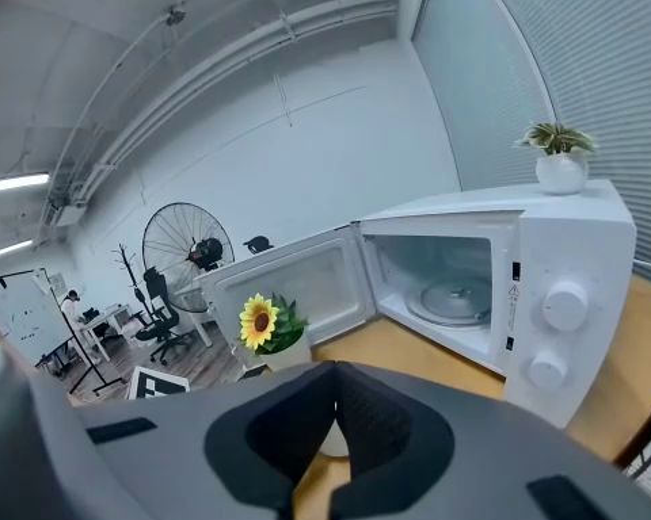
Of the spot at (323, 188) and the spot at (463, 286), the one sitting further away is the spot at (323, 188).
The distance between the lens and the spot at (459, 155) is 1.37 metres.
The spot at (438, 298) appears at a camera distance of 0.41 metres.
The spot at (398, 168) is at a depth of 1.77 metres.
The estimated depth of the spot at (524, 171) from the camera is 0.74 metres.
